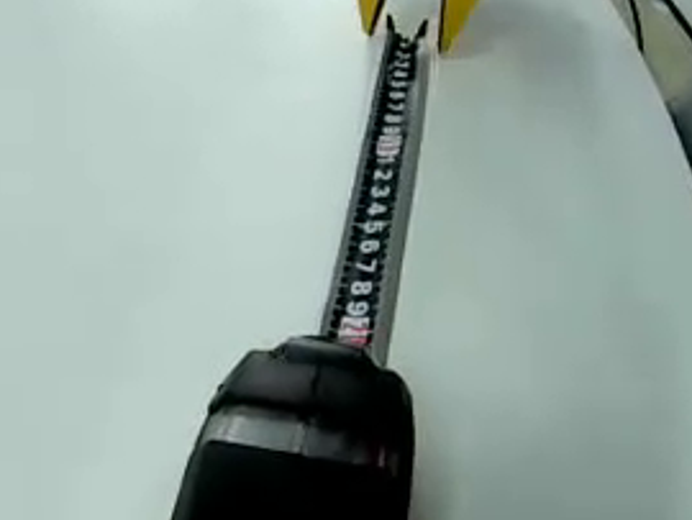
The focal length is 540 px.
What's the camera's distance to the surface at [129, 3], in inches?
14.6 in.
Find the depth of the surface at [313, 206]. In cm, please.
24.2 cm.
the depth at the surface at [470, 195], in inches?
9.9 in.
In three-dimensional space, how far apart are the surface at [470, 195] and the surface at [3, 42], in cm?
37.6 cm.
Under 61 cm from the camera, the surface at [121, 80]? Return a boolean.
True
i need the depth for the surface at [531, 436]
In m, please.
0.185 m.
